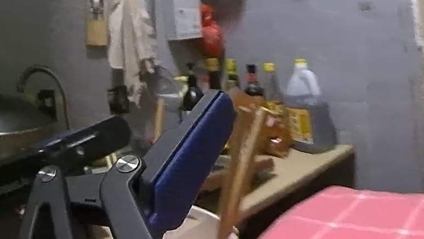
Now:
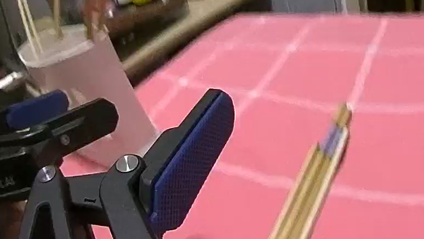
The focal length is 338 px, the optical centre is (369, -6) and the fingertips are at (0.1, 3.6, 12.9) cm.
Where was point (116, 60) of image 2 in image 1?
out of view
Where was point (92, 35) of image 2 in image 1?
[224, 238]
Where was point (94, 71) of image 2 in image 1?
out of view
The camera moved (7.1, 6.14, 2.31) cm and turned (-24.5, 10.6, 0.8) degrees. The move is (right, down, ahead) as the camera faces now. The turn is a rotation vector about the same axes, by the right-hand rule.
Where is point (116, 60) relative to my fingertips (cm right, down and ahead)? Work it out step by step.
Same point in image 1: out of view, so can't triangulate
Depth by eye ≈ 21.9 cm
Right of the camera ≈ -21.1 cm
Down from the camera ≈ 5.5 cm
From the fingertips = (right, down, depth) − fingertips = (-21.1, 5.5, 21.9) − (0.1, 3.6, 12.9) = (-21.2, 1.9, 9.0) cm
Is that point where the fingertips would close? no
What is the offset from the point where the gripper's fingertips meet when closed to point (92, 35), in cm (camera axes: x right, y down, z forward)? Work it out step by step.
Same point in image 1: (224, 238)
Lens distortion: too large to triangulate
Depth by eye ≈ 19.7 cm
Right of the camera ≈ -21.8 cm
Down from the camera ≈ 3.2 cm
From the fingertips = (right, down, depth) − fingertips = (-21.8, 3.2, 19.7) − (0.1, 3.6, 12.9) = (-21.9, -0.4, 6.8) cm
Is that point where the fingertips would close? no
